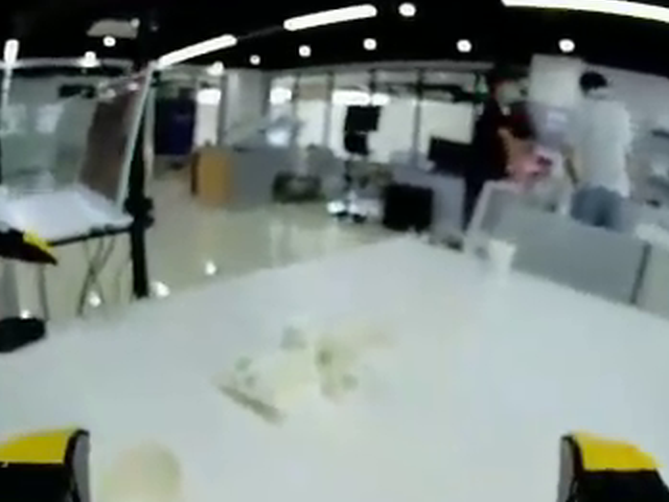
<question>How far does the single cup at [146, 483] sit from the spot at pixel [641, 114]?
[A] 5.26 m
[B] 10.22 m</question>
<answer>A</answer>
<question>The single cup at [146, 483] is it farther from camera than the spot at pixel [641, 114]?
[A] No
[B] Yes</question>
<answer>A</answer>
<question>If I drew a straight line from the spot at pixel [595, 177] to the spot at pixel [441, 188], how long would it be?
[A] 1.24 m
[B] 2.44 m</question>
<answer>B</answer>
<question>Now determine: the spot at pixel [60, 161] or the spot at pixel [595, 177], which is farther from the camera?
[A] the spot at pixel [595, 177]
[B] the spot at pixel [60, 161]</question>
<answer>B</answer>
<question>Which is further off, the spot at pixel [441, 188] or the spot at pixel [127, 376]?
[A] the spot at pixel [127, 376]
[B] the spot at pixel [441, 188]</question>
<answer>B</answer>
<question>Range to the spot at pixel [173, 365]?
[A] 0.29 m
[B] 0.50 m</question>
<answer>B</answer>
